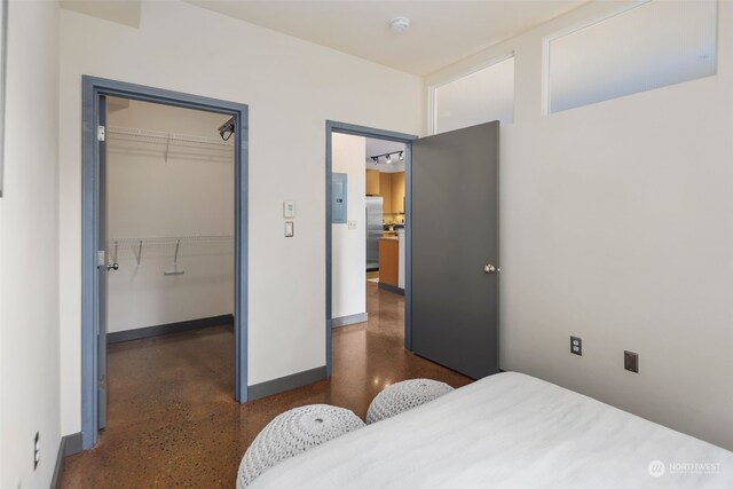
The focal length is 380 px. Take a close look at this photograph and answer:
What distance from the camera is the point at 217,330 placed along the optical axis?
14.3ft

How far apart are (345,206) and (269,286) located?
1.90 m

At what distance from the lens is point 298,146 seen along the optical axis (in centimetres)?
284

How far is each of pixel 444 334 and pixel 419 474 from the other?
90.2 inches

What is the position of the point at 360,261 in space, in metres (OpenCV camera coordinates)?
(-0.08, 0.21, 4.60)

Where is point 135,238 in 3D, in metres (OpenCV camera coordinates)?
(-2.42, -0.06, 3.95)

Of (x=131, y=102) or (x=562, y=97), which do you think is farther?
(x=131, y=102)

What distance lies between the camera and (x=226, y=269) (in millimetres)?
4535

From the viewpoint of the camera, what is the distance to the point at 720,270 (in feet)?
6.19

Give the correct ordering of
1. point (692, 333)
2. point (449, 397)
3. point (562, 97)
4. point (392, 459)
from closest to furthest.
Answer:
1. point (392, 459)
2. point (449, 397)
3. point (692, 333)
4. point (562, 97)

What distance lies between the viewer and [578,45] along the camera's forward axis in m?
2.52

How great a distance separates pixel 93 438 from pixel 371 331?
2.72 metres

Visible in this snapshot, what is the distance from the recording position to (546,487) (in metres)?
1.04

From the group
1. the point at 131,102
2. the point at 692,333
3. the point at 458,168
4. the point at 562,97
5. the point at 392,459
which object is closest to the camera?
the point at 392,459

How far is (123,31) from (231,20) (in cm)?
68

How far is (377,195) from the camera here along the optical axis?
28.7 ft

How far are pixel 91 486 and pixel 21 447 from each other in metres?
0.86

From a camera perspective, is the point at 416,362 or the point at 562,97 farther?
the point at 416,362

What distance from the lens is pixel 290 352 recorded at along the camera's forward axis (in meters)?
2.88

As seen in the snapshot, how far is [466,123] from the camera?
3.29m

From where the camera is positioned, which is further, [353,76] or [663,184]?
[353,76]

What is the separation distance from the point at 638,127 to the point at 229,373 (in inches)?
133

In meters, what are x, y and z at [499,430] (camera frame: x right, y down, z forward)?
(0.46, 0.64, 1.30)
